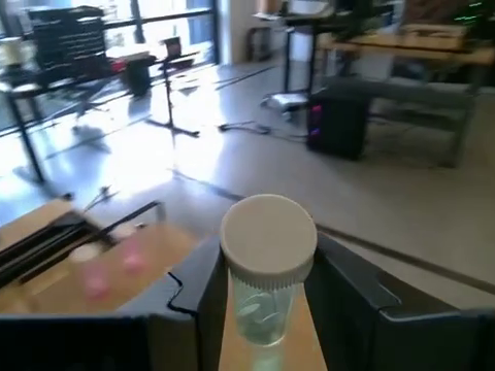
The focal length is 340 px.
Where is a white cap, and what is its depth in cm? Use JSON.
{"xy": [267, 225], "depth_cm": 9.0}
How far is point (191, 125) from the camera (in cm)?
335.1
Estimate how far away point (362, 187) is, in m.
2.382
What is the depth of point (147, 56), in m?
2.523
